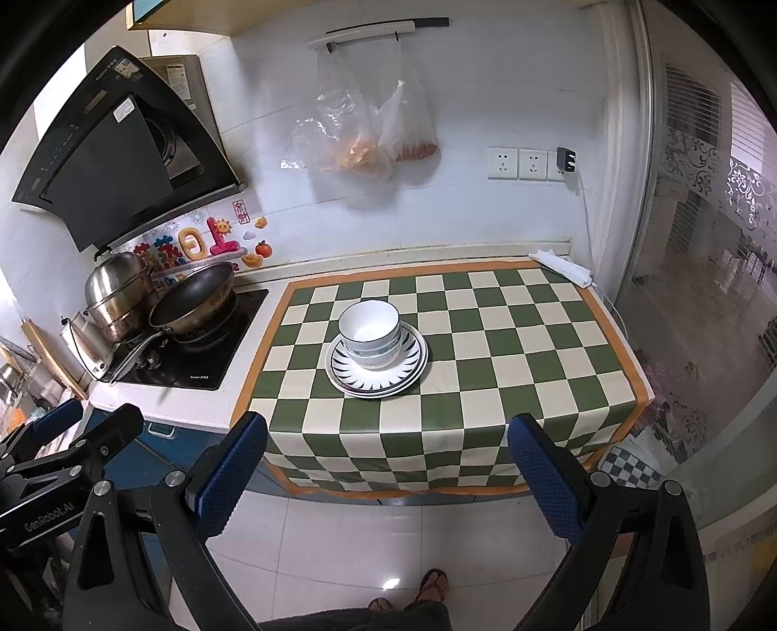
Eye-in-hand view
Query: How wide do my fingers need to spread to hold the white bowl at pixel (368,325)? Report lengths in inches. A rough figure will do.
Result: ~4 in
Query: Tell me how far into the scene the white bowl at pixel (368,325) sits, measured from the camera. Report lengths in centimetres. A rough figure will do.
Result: ~55 cm
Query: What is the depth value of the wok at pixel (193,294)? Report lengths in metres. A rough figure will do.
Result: ~0.79 m
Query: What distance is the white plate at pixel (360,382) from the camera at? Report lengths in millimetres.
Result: ~553 mm
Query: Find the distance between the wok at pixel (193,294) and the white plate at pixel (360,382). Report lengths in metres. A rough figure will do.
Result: ~0.64 m
